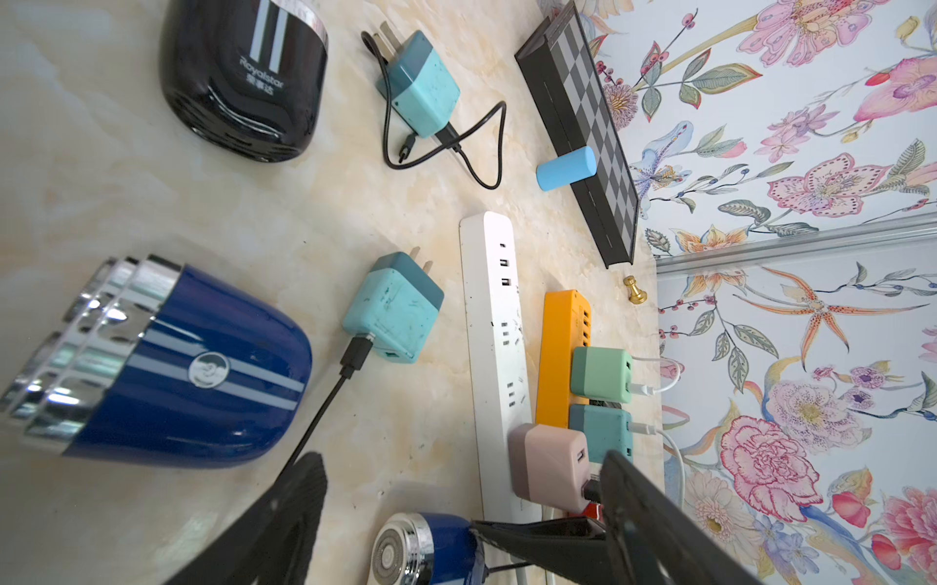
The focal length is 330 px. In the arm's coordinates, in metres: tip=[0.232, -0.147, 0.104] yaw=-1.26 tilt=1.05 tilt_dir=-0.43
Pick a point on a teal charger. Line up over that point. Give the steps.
Teal charger: pixel (398, 299)
Going straight down, the gripper lands at: (312, 431)
Error right in the picture ≈ 0.027 m
Error up in the picture ≈ 0.060 m
Picture right, in the arm's axes = (cos(yaw), sin(yaw)) = (cos(-1.26), sin(-1.26)) = (0.306, -0.952)
Picture up, in the arm's axes = (-sin(yaw), cos(yaw)) = (0.952, 0.306)
Move = error right × picture right + error up × picture up = 0.027 × (0.306, -0.952) + 0.060 × (0.952, 0.306) = (0.065, -0.007) m
New position = tip + move = (0.232, -0.147) + (0.065, -0.007) = (0.297, -0.154) m
Length of the move = √(0.065² + (-0.007)²) = 0.065 m
Lined up before moving (within 0.02 m)? 0.065 ≥ 0.02, so no
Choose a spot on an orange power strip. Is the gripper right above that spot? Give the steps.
Orange power strip: pixel (567, 330)
Going straight down, the gripper lands at: (312, 431)
Error right in the picture ≈ 0.230 m
Error up in the picture ≈ 0.061 m
Picture right, in the arm's axes = (cos(yaw), sin(yaw)) = (cos(-1.26), sin(-1.26)) = (0.306, -0.952)
Picture up, in the arm's axes = (-sin(yaw), cos(yaw)) = (0.952, 0.306)
Move = error right × picture right + error up × picture up = 0.230 × (0.306, -0.952) + 0.061 × (0.952, 0.306) = (0.128, -0.200) m
New position = tip + move = (0.232, -0.147) + (0.128, -0.200) = (0.360, -0.347) m
Length of the move = √(0.128² + (-0.200)²) = 0.237 m
Lined up (within 0.02 m)? 0.237 ≥ 0.02, so no
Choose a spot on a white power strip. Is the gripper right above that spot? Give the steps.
White power strip: pixel (486, 232)
Going straight down, the gripper lands at: (312, 431)
Error right in the picture ≈ 0.103 m
Error up in the picture ≈ 0.118 m
Picture right, in the arm's axes = (cos(yaw), sin(yaw)) = (cos(-1.26), sin(-1.26)) = (0.306, -0.952)
Picture up, in the arm's axes = (-sin(yaw), cos(yaw)) = (0.952, 0.306)
Move = error right × picture right + error up × picture up = 0.103 × (0.306, -0.952) + 0.118 × (0.952, 0.306) = (0.144, -0.062) m
New position = tip + move = (0.232, -0.147) + (0.144, -0.062) = (0.376, -0.209) m
Length of the move = √(0.144² + (-0.062)²) = 0.157 m
Lined up (within 0.02 m)? 0.157 ≥ 0.02, so no
